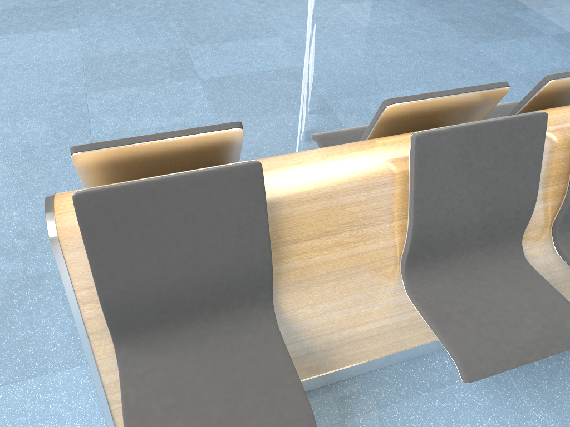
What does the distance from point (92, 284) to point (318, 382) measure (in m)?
0.90

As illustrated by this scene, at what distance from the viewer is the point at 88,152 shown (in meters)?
1.35

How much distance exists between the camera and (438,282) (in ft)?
5.64

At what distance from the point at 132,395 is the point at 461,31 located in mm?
3917

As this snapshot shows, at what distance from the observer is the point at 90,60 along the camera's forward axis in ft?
11.5

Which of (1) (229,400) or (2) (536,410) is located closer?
(1) (229,400)

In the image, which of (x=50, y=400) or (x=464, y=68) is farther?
(x=464, y=68)

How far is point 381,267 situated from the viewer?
5.58 ft

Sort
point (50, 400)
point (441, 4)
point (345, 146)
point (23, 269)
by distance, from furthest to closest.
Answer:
point (441, 4), point (23, 269), point (50, 400), point (345, 146)

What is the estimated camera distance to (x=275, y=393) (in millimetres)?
1382

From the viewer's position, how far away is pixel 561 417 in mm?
1790

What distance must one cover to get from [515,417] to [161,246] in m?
1.41

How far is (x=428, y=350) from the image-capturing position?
6.37 feet

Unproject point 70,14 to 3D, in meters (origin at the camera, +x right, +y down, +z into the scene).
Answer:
(-1.75, -1.62, 4.02)

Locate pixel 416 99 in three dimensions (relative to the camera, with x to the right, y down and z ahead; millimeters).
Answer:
(432, -375, 1620)

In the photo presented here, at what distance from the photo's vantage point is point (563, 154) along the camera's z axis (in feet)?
5.79

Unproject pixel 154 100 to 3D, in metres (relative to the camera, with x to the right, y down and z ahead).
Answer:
(-0.84, -0.73, 3.17)

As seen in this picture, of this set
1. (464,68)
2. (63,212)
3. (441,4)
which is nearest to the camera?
(63,212)

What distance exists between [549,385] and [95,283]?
66.1 inches

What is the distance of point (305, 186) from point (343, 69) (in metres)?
2.32

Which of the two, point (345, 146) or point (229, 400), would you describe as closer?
point (229, 400)

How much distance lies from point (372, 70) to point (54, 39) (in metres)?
2.38

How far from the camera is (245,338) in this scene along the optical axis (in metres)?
1.53
